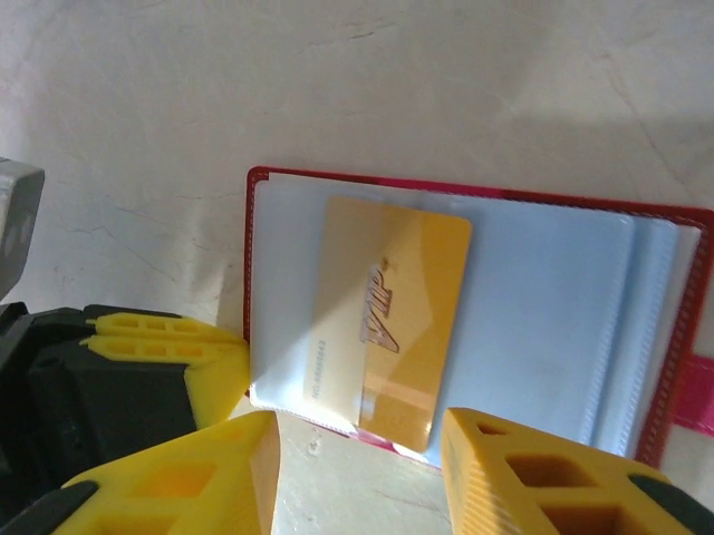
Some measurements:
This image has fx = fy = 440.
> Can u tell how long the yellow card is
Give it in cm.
8.5
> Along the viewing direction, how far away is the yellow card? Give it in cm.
15.4
